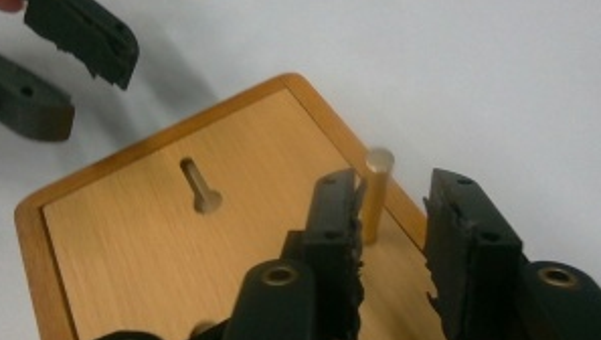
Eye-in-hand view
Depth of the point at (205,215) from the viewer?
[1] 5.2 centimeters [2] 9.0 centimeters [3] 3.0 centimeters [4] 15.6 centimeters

4

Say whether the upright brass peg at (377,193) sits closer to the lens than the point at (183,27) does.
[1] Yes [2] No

1

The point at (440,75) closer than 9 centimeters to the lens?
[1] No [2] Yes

1

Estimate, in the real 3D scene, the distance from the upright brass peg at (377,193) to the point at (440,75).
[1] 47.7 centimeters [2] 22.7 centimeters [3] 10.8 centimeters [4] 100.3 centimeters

3

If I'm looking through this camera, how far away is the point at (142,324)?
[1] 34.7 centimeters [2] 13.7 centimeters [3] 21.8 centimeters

2

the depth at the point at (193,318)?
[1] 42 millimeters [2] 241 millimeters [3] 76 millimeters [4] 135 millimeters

4

